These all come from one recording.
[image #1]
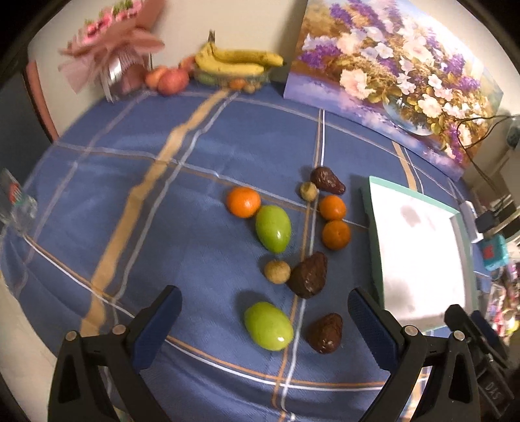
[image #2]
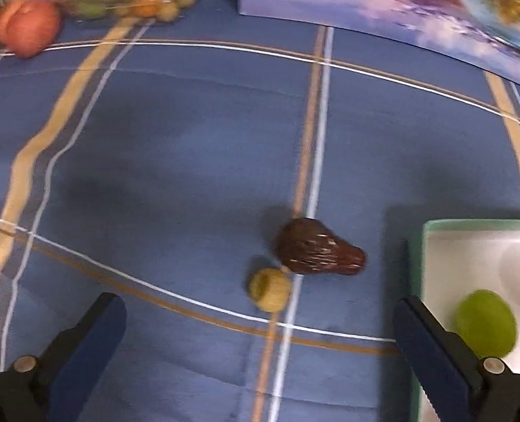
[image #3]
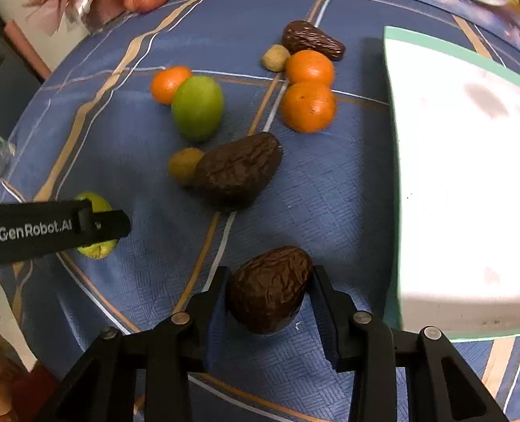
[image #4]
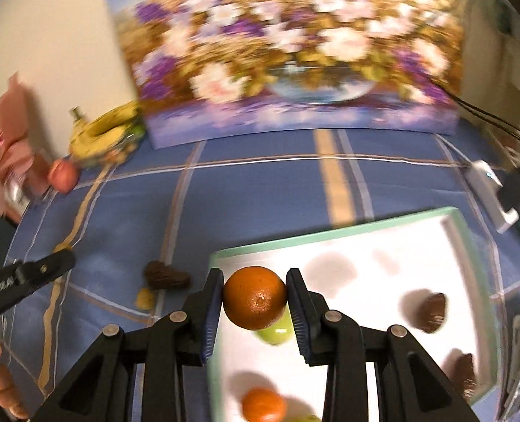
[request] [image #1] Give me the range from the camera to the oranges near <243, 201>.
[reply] The camera is 8.3 inches from the oranges near <243, 201>.
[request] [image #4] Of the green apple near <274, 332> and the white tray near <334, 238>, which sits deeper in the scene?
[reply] It's the white tray.
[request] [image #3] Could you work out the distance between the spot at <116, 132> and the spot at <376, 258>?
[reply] Roughly 9.0 inches.
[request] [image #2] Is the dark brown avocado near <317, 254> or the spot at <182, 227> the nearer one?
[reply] The dark brown avocado near <317, 254>, I think.
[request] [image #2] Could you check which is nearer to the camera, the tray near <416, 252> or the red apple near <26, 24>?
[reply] The tray.
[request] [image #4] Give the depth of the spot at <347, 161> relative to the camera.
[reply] About 11.1 inches.
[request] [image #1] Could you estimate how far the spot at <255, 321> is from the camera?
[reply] Estimated at 6.2 inches.
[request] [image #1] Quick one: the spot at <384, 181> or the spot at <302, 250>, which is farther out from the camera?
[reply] I'd go with the spot at <384, 181>.
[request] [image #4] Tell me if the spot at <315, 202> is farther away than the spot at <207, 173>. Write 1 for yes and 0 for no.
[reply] 0
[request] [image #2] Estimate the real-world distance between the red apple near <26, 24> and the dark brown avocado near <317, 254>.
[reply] It comes to 15.2 inches.
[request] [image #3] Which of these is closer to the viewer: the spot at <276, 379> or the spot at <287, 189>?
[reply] the spot at <276, 379>
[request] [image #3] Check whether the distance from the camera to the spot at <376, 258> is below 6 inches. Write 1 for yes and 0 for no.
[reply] 1
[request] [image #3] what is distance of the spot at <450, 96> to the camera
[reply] Depth: 5.3 inches.
